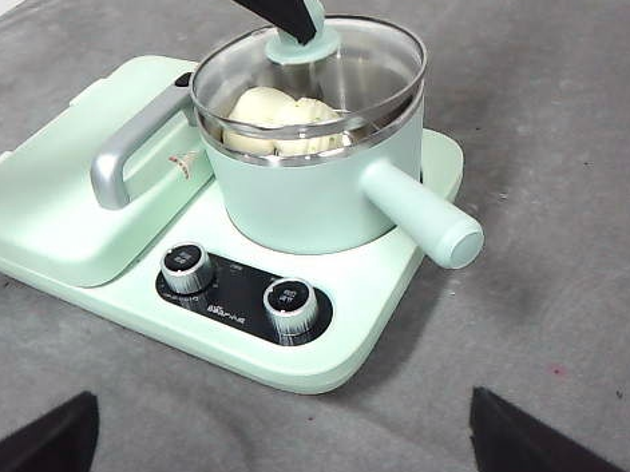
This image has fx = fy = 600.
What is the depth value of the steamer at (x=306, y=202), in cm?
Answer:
Depth: 38.6 centimetres.
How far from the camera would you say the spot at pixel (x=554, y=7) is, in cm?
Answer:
It's 73.4 centimetres away.
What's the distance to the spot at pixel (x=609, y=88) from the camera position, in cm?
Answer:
Maybe 60.6 centimetres.
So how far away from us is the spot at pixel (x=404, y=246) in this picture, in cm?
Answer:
About 41.8 centimetres from the camera.
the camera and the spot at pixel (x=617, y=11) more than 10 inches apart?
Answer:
Yes
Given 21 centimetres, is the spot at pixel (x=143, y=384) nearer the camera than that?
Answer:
No
